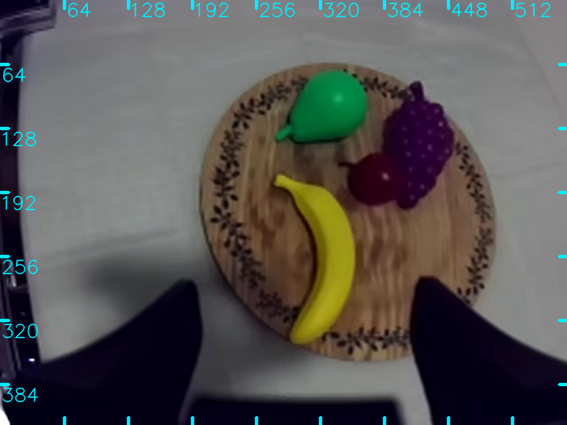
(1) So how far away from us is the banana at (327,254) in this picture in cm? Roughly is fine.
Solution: 35 centimetres
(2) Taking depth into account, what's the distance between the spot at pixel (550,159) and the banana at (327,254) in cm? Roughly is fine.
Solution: 36 centimetres
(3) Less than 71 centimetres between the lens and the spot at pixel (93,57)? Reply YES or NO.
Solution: YES
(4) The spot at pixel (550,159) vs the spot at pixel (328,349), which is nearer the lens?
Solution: the spot at pixel (328,349)
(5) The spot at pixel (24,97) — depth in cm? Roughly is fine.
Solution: 37 centimetres
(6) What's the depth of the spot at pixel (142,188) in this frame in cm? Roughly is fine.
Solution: 37 centimetres
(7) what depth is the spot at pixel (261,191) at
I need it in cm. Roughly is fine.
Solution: 39 centimetres
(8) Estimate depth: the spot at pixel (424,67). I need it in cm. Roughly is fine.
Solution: 49 centimetres
